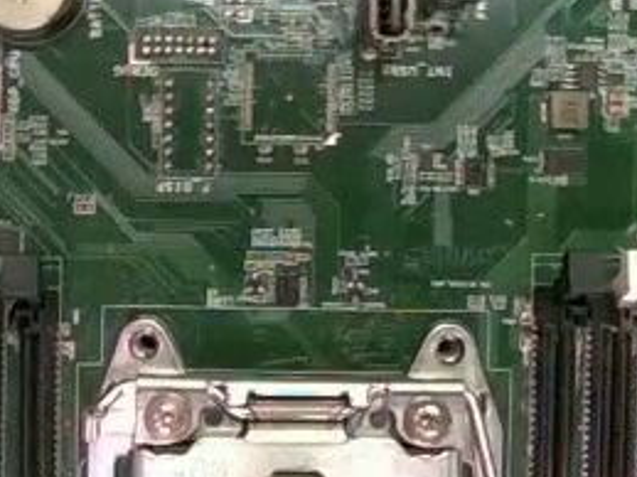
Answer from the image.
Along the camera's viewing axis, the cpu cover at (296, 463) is 17.3 cm out.
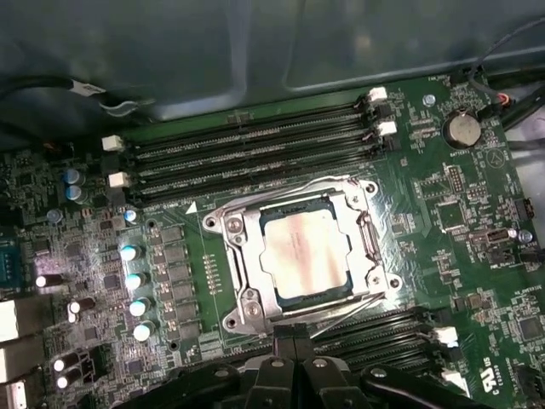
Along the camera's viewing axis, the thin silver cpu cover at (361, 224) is 19.1 cm out.
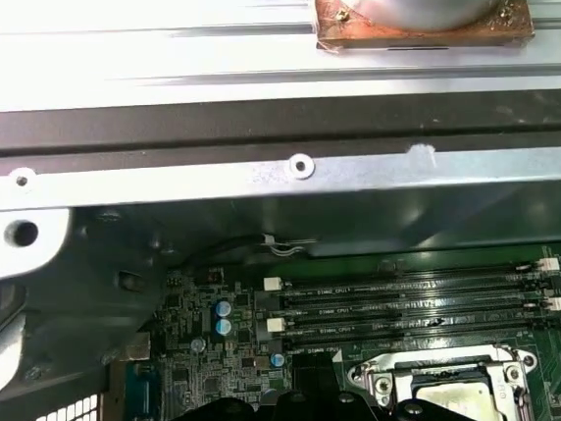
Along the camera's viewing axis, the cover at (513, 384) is 19.5 cm out.
